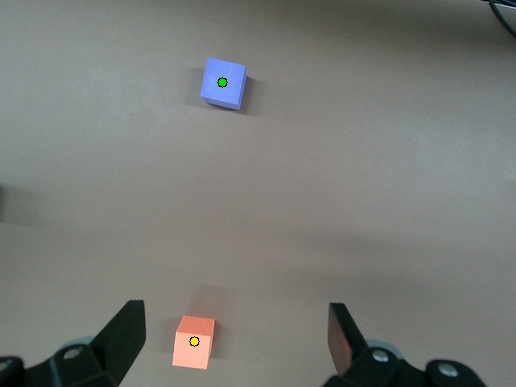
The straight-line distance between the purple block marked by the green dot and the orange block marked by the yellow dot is 43.1 centimeters.
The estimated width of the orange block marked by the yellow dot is 6.6 centimeters.
